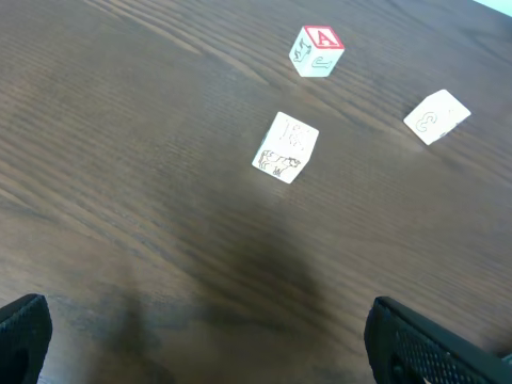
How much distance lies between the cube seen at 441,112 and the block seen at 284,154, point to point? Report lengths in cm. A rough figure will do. 16 cm
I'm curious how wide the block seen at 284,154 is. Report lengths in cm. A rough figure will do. 3 cm
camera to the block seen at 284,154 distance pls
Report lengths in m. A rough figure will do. 0.22 m
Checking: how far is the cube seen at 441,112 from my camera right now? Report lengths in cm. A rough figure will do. 28 cm
